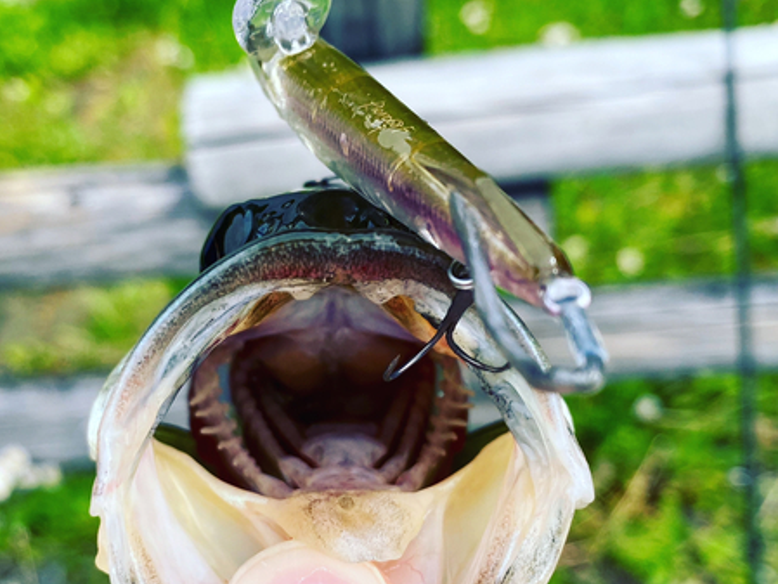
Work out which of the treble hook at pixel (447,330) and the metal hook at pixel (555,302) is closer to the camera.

the metal hook

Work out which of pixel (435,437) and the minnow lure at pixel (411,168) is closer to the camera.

the minnow lure at pixel (411,168)

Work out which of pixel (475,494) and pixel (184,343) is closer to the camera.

pixel (184,343)

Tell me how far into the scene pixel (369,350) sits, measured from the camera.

roughly 16.6 cm

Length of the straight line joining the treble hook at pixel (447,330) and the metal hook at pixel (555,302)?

roughly 2.3 cm

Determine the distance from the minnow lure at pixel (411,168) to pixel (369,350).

roughly 5.5 cm

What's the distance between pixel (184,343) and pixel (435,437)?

roughly 4.2 cm

